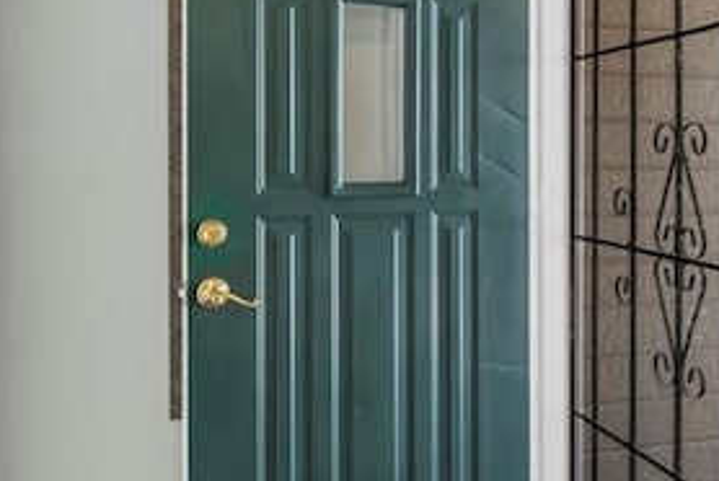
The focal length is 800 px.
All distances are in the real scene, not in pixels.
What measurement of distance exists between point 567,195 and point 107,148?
3.93ft

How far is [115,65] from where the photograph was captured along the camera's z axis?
195 cm

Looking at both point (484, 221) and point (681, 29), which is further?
point (484, 221)

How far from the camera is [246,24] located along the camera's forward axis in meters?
1.80

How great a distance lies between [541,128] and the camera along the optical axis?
212cm

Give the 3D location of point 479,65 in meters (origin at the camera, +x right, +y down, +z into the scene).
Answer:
(0.31, -0.45, 2.01)

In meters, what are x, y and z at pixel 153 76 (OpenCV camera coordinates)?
(-0.51, -0.41, 1.97)

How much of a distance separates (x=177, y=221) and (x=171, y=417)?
0.49 m

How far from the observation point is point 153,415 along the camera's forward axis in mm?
2059

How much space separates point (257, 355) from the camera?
188 centimetres

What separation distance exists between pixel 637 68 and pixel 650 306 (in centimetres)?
56

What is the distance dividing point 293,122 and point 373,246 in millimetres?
359

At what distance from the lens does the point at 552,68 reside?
2102 mm

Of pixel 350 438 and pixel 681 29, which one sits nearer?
pixel 681 29

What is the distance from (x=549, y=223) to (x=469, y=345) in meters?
0.39

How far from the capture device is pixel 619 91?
1933 mm

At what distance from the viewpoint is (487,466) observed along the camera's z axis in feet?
6.90

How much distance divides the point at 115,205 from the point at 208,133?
0.36m

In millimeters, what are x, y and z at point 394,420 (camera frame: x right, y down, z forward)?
(88, 435, 2016)

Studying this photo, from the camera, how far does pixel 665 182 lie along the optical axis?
176 cm
